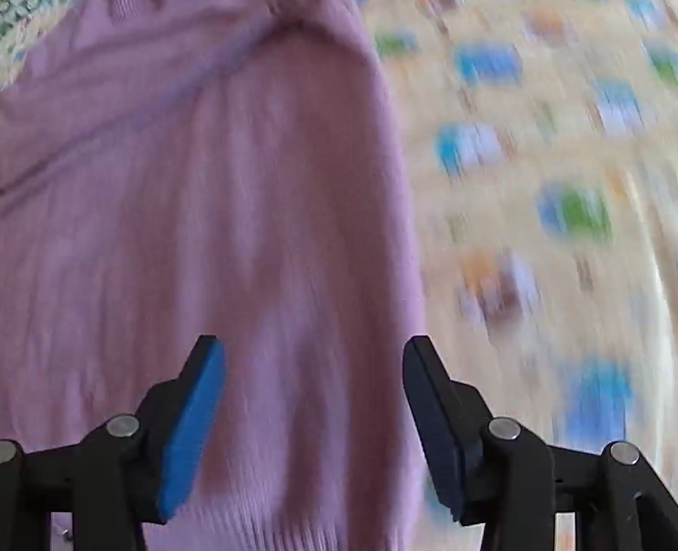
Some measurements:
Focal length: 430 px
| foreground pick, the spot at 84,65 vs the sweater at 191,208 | the sweater at 191,208 |
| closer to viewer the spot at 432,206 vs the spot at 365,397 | the spot at 365,397 |
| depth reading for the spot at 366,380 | 6.5 inches |
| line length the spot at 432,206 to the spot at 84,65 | 15.9 inches |
